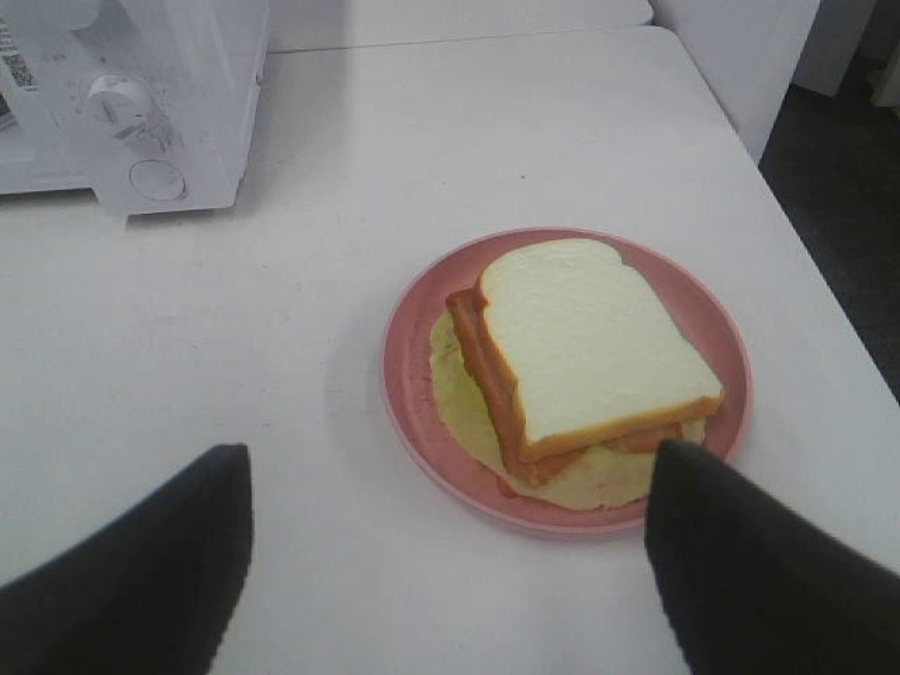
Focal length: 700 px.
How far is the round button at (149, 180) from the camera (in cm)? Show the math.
True size ≈ 3.5 cm
Edges: (131, 180), (183, 180)
Size in pixels = 183 - 131 = 52 px
Distance from the camera = focal length · true size / size in pixels = 700 · 3.5 / 52 = 47.1 cm
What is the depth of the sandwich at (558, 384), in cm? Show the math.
True size ≈ 13.5 cm
Edges: (473, 453), (661, 304)
Size in pixels = √((661 - 473)² + (453 - 304)²) = 240 px
Distance from the camera = focal length · true size / size in pixels = 700 · 13.5 / 240 = 39.4 cm
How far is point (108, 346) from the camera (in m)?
0.455
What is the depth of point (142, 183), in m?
0.491
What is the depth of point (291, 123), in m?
0.612
